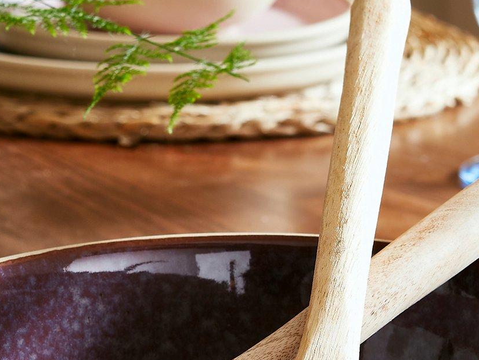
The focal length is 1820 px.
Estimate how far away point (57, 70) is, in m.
1.082
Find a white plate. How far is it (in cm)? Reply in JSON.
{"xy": [141, 85], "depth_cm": 108.4}
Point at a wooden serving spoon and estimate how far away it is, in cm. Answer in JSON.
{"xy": [338, 282], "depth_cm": 68.5}
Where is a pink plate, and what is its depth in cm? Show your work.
Pixel: (261, 31)
Opposite edges: (1, 46), (349, 15)
Span in pixels = √((349 − 1)² + (46 − 15)²) = 349 px
Real span ≈ 22.1 cm
Distance from the camera = focal length × real span ÷ span in pixels = 1820 × 22.1 ÷ 349 = 115.2 cm
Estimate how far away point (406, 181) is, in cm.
103.5
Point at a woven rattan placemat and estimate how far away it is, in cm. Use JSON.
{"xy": [259, 116], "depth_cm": 108.3}
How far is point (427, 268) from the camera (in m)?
0.704
